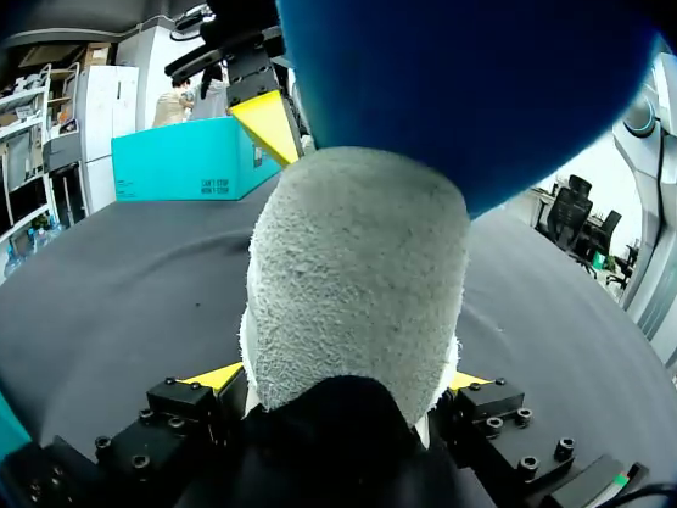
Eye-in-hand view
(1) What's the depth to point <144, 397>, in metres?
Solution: 0.093 metres
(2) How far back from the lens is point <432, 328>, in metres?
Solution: 0.056 metres
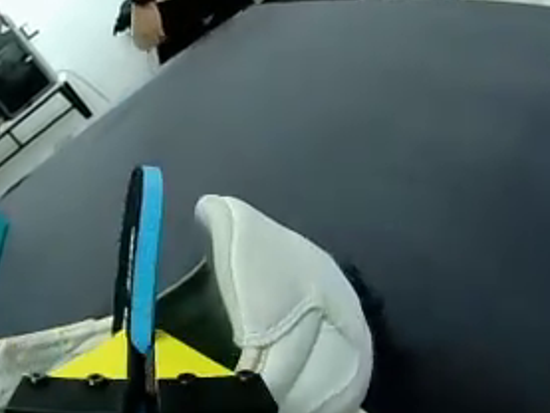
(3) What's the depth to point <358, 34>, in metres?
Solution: 0.482 metres
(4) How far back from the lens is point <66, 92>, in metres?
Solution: 2.378 metres
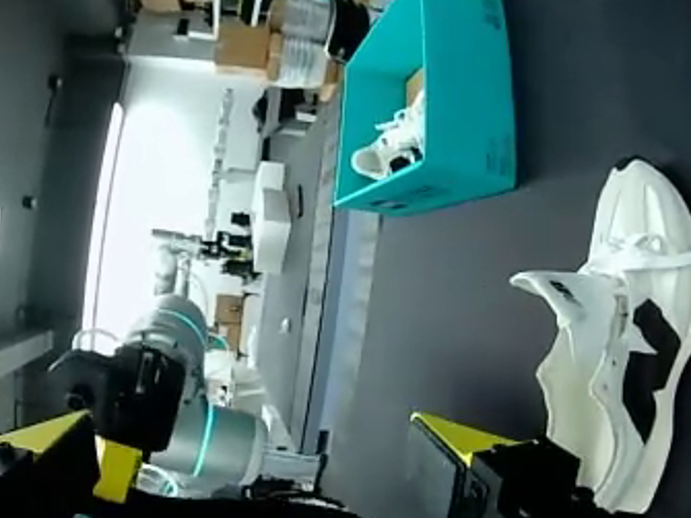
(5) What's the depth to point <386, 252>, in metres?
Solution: 0.916 metres
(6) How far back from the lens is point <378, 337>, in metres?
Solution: 0.898 metres
